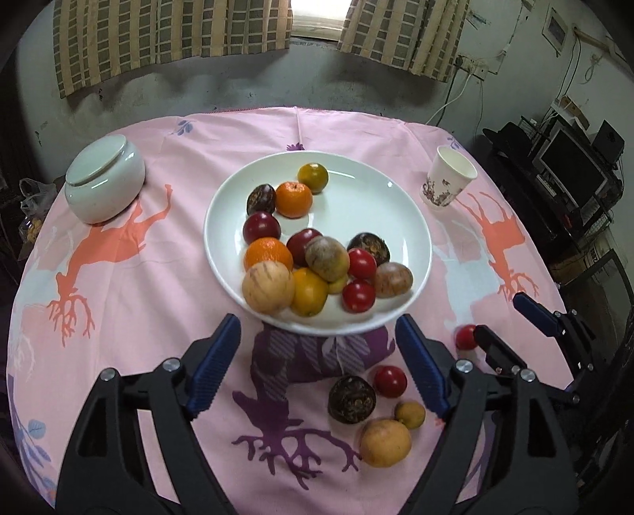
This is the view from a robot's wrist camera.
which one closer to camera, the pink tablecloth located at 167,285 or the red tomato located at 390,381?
The red tomato
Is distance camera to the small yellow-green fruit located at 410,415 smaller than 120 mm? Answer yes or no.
No
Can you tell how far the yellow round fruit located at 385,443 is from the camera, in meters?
0.145 m
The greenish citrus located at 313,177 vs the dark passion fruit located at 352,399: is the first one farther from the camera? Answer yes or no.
Yes
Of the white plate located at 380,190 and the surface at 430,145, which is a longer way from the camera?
The surface at 430,145
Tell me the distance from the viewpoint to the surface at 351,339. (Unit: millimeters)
222 mm
